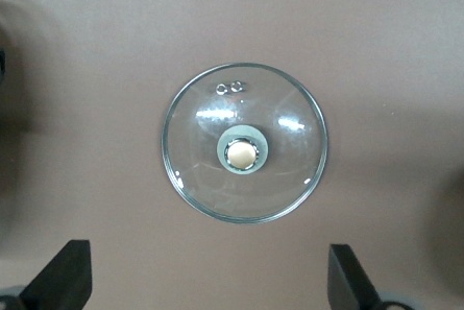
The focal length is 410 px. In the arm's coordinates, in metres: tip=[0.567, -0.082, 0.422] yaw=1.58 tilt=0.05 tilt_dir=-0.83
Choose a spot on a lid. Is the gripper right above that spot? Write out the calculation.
Lid: pixel (245, 137)
Going straight down, the gripper lands at: (240, 119)
Gap right in the image ≈ 0.008 m
Gap up in the image ≈ -0.018 m
Image right, in the arm's axes = (cos(yaw), sin(yaw)) = (cos(1.58), sin(1.58)) = (-0.009, 1.000)
Image up, in the arm's axes = (-sin(yaw), cos(yaw)) = (-1.000, -0.009)
Move = gap right × image right + gap up × image up = 0.008 × (-0.009, 1.000) + (-0.018) × (-1.000, -0.009) = (0.018, 0.008) m
Goal = tip + move = (0.567, -0.082) + (0.018, 0.008) = (0.585, -0.074) m
Distance to move = √(0.018² + 0.008²) = 0.01970 m
Lined up (within 0.02 m)? 0.01970 < 0.02, so yes
